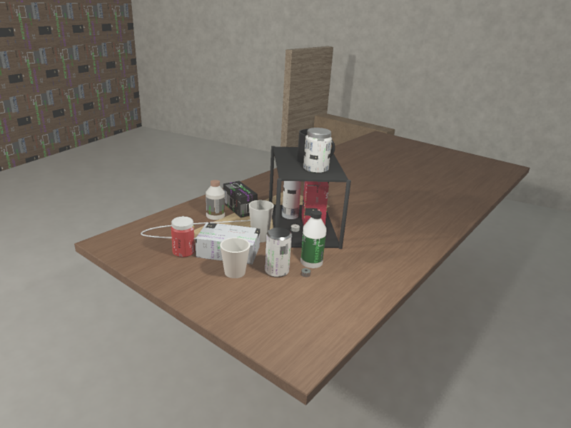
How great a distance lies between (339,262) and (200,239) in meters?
0.40

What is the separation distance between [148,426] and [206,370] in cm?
29.6

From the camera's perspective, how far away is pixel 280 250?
1.19 metres

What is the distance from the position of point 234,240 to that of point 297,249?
8.80 inches

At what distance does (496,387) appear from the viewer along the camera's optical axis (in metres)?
1.73

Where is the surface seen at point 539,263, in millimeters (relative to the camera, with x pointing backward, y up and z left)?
(-2586, -283, -1454)

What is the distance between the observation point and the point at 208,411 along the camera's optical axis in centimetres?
155.4

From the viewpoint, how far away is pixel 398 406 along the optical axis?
162.1 cm

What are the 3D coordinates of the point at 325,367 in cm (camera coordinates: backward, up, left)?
(-93.8, -31.9, -8.2)

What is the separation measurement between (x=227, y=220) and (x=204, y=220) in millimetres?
76

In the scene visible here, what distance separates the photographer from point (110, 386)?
1629 mm

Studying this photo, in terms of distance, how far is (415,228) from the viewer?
1536 mm

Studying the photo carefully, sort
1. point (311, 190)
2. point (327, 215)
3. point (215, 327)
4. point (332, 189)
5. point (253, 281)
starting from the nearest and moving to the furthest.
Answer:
point (215, 327)
point (253, 281)
point (311, 190)
point (327, 215)
point (332, 189)

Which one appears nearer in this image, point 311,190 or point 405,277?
point 405,277

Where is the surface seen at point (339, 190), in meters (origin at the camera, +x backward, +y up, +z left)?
(-1.806, 0.095, -0.215)

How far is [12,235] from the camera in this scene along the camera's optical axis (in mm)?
2539

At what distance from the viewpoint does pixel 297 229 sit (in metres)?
1.46

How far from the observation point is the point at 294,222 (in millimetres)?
1511

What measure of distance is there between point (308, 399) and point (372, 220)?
32.07 inches

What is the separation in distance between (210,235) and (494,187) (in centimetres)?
129.1

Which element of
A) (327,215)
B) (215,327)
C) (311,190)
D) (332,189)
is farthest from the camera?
(332,189)

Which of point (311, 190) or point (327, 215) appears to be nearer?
point (311, 190)

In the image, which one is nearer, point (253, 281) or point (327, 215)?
point (253, 281)
